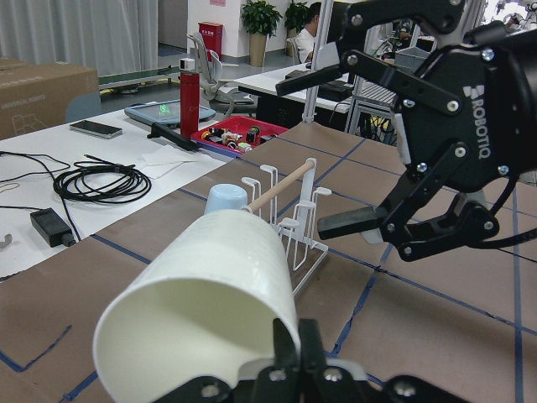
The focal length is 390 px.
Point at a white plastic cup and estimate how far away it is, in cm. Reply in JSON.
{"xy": [195, 316], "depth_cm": 19.7}
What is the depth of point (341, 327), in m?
0.595
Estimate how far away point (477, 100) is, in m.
0.204
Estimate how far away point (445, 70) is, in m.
0.203
